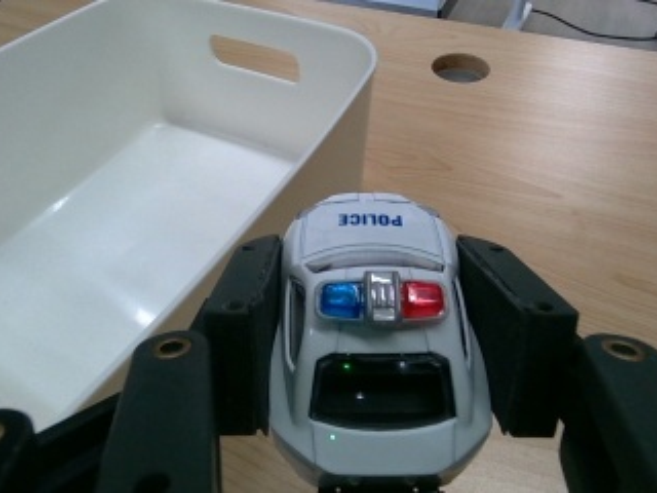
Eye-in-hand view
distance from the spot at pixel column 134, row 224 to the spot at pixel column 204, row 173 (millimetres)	59
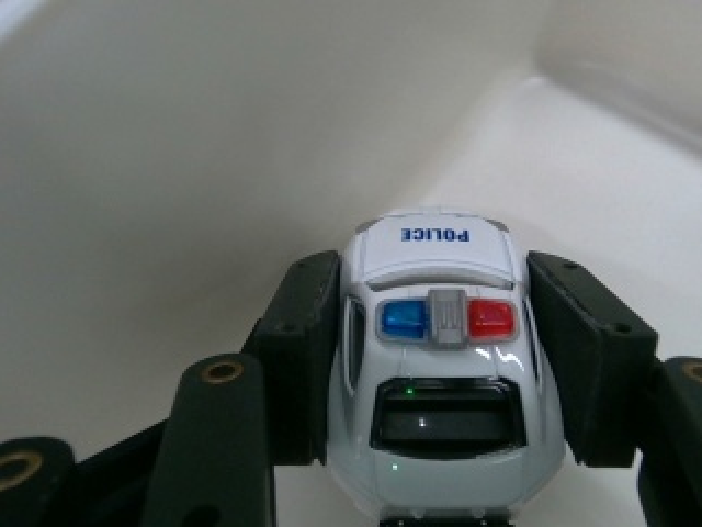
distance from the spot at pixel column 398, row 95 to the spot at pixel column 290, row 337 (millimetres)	61
